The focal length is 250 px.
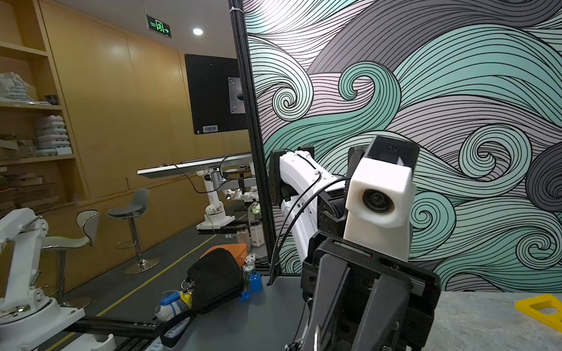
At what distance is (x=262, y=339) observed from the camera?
558 millimetres

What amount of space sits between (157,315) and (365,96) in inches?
30.05

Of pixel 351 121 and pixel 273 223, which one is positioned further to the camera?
pixel 273 223

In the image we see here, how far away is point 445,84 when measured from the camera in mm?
592

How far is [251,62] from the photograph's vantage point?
0.75m

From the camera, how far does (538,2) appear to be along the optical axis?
1.666 ft

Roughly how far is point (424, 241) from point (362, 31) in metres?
0.58

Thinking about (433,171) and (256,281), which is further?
(256,281)

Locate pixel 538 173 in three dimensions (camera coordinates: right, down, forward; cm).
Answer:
(66.9, -0.7, 55.4)

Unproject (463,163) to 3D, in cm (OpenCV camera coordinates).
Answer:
(49.5, -3.0, 60.9)

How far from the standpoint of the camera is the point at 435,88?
0.60 metres

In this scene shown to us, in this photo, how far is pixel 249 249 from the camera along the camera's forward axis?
0.95 meters

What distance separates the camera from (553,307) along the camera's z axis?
511 mm

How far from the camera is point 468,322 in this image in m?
0.51

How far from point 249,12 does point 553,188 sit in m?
0.92

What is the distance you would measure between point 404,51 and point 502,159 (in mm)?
371

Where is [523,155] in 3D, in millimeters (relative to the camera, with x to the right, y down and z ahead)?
(628, -50, 560)

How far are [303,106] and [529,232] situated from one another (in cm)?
70.8

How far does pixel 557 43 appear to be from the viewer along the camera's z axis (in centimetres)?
50.4

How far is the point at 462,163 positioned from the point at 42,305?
114.3cm

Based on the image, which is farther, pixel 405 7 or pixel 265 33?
pixel 265 33
